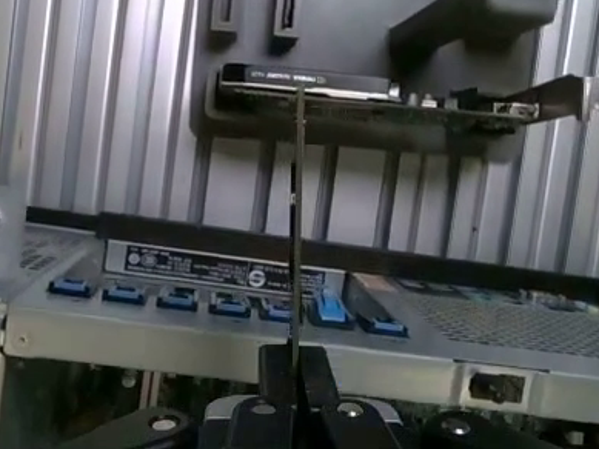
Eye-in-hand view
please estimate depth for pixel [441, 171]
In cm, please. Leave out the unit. 39.4
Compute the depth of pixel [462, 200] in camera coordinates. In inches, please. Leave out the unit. 15.7
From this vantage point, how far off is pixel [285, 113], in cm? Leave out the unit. 33.8
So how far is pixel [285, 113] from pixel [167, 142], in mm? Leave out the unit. 79
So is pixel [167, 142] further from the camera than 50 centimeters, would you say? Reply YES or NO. NO
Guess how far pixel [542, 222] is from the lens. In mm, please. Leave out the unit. 408
